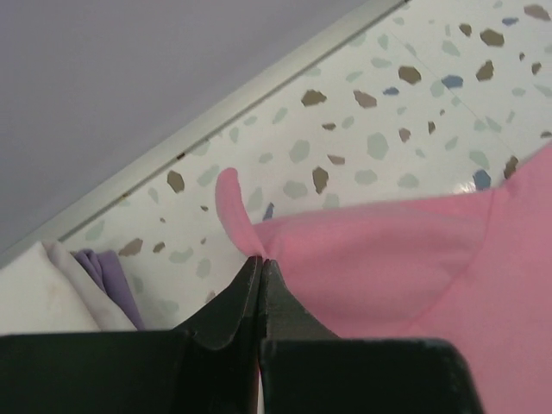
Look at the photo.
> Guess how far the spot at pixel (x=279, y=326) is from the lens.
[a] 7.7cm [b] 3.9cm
a
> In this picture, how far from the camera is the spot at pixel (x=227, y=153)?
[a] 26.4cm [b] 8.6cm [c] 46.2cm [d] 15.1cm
a
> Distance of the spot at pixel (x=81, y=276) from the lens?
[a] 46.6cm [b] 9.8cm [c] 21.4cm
c
